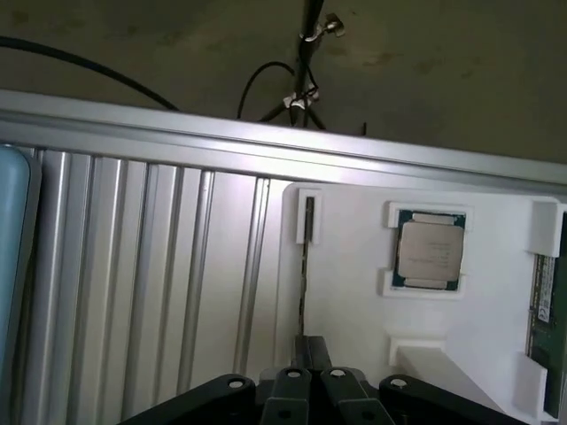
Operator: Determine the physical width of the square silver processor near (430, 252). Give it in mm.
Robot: Probably around 42 millimetres.
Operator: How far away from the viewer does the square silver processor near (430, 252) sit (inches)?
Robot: Around 9.0 inches.
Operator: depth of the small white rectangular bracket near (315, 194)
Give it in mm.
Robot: Around 216 millimetres.
